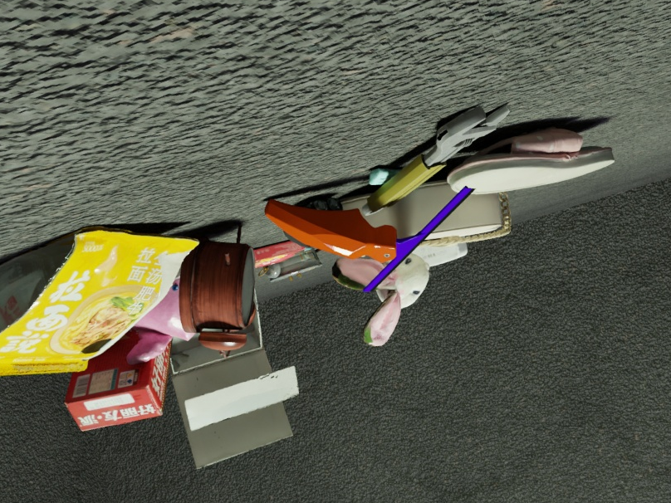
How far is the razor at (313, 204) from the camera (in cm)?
95.4
